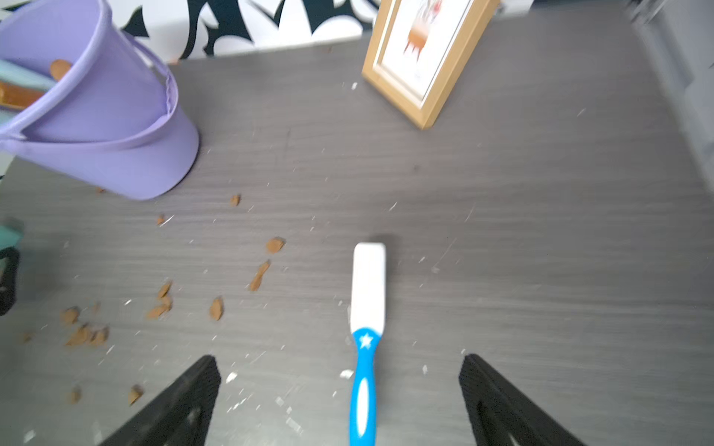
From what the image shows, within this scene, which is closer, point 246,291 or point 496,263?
point 496,263

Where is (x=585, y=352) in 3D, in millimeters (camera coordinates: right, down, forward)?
(225, 111, 232)

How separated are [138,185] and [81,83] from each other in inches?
5.47

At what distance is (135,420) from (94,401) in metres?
0.392

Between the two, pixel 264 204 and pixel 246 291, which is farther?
pixel 264 204

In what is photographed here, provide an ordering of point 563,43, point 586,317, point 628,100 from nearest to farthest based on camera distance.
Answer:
point 586,317 → point 628,100 → point 563,43

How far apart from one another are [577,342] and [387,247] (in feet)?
0.650

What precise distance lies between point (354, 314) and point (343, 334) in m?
0.052

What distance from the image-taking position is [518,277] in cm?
26.4

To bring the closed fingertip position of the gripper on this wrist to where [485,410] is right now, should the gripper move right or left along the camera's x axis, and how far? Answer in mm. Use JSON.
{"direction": "right", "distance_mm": 46}

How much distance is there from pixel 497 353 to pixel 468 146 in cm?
23.0

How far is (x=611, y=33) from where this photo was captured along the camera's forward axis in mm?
348

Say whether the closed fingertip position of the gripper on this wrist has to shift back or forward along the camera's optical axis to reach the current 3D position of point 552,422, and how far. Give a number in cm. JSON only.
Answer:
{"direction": "back", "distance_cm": 3.0}

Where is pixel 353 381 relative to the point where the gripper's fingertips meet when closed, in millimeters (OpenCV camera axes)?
(9, 102, 167)

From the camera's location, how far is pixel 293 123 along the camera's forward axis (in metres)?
0.408

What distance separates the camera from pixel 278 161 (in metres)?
0.386

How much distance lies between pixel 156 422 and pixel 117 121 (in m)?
0.336

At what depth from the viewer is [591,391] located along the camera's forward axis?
22.2cm

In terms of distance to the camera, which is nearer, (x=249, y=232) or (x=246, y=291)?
(x=246, y=291)

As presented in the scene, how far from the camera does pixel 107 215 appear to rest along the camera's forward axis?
422mm

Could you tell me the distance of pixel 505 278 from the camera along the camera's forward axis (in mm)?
267

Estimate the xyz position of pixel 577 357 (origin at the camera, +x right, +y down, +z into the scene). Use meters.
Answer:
(0.217, 0.115, 0.232)

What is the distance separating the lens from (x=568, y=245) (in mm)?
265

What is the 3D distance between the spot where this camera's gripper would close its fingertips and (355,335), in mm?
149

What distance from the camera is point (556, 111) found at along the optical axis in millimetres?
322

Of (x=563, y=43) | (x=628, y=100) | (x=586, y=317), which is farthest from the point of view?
(x=563, y=43)

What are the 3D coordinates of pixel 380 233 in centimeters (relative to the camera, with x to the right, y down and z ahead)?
(4.5, 1.1, 31.2)
